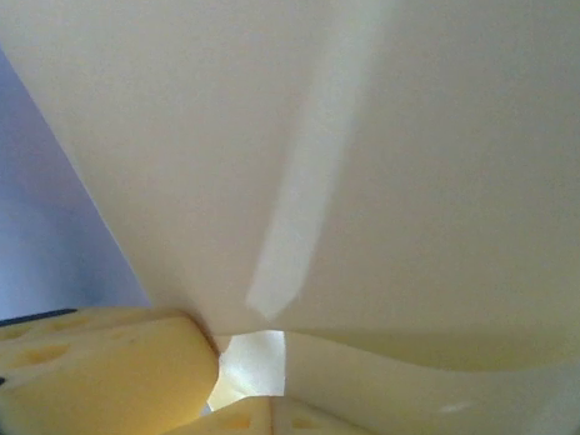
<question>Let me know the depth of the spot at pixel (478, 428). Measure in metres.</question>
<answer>approximately 0.062 m</answer>
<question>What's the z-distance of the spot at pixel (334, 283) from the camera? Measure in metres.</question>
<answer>approximately 0.068 m</answer>
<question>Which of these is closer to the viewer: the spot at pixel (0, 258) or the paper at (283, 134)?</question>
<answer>the paper at (283, 134)</answer>
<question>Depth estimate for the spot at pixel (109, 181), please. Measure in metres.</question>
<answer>approximately 0.100 m</answer>
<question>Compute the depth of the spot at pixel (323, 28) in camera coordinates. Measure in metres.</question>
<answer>approximately 0.054 m</answer>
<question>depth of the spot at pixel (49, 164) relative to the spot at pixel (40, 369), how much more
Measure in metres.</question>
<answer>approximately 0.039 m</answer>
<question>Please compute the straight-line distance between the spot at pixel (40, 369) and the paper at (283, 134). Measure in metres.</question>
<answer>approximately 0.057 m</answer>
